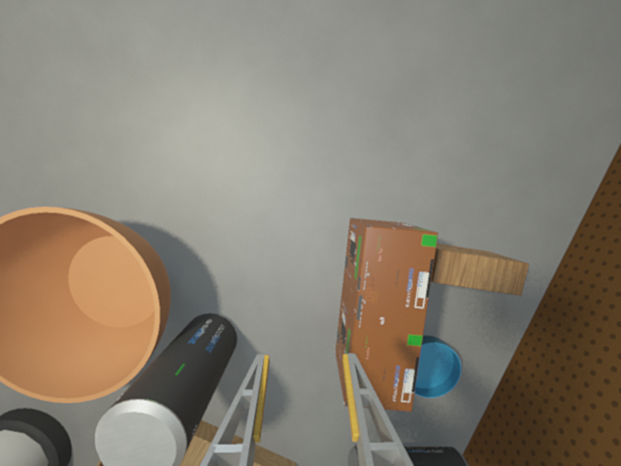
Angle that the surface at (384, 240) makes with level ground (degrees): 0 degrees
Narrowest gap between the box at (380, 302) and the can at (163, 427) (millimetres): 100 millimetres
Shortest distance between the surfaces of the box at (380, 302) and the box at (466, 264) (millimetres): 12 millimetres
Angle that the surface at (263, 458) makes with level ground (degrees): 90 degrees
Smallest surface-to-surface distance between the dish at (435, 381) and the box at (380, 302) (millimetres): 13 millimetres
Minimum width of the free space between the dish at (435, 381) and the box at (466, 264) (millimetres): 67 millimetres
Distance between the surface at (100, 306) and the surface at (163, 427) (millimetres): 176 millimetres
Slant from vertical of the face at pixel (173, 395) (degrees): 0 degrees
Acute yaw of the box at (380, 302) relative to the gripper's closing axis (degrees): 85 degrees
